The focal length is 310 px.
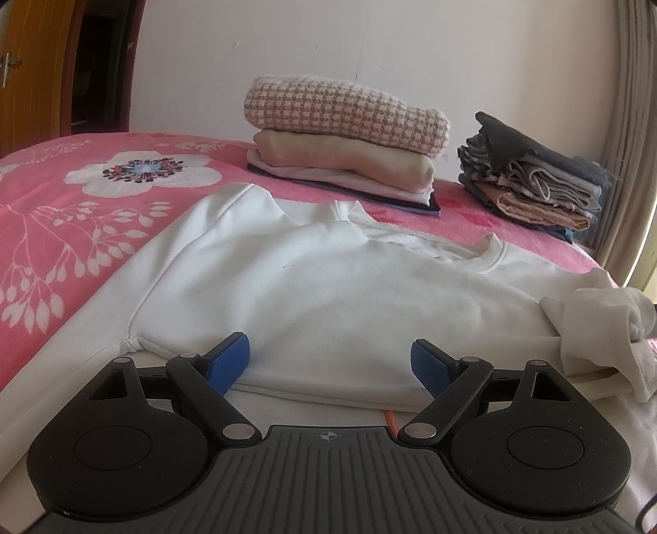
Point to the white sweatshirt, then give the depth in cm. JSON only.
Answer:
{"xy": [328, 295], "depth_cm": 17.9}

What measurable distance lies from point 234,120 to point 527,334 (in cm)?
141.4

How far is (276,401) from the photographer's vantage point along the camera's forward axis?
0.391 ft

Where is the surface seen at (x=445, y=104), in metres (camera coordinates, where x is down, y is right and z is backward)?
(-0.714, 0.501, -1.122)

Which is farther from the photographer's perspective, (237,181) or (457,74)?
(457,74)

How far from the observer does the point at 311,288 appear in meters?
0.182

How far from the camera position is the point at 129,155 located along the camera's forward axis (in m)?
0.410

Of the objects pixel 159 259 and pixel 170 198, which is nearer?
pixel 159 259

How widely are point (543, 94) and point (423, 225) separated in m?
1.323

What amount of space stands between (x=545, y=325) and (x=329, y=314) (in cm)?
16.6

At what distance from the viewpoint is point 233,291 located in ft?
0.537

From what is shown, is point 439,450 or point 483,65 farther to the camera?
point 483,65

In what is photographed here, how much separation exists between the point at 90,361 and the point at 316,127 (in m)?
0.364

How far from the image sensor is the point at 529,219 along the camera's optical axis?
0.448 m

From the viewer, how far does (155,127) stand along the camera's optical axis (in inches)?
50.30

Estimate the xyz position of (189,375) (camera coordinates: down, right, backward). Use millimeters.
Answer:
(31, -42, -82)

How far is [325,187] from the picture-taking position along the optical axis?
401 millimetres

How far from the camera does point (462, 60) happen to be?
1.008 m
